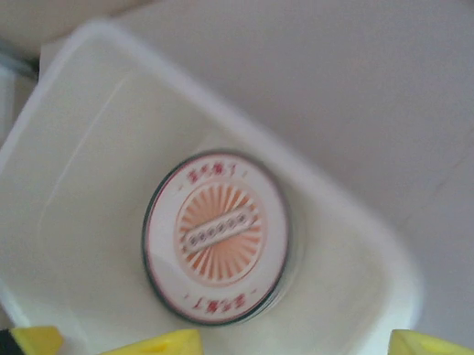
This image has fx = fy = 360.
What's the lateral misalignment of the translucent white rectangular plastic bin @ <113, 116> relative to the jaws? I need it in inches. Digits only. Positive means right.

-7.0

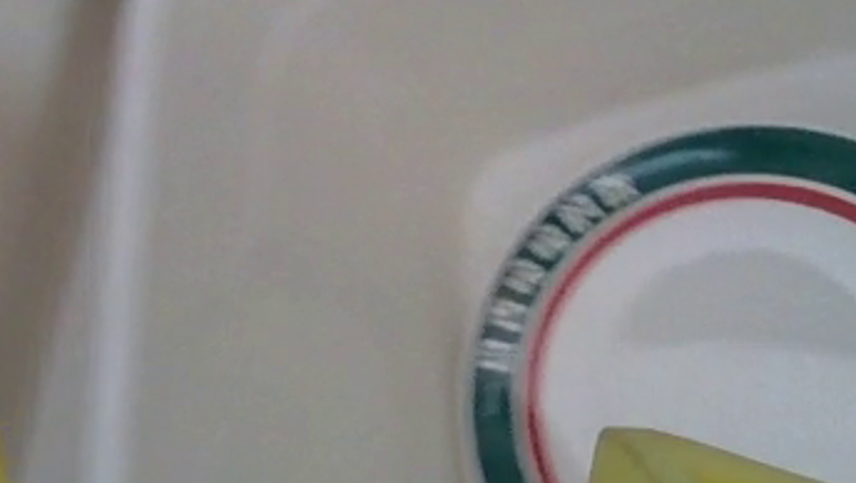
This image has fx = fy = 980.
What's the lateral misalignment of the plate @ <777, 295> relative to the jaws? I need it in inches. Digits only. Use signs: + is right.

6.0

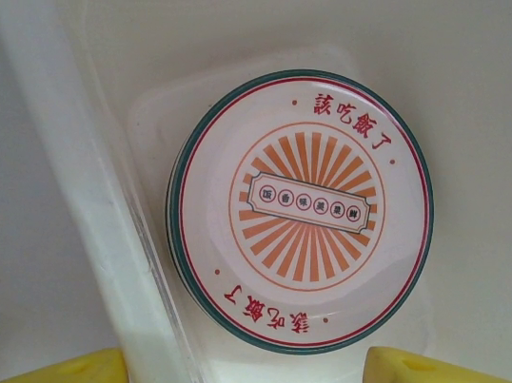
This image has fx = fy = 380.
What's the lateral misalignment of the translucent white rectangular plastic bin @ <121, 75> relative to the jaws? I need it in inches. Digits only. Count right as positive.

-3.3

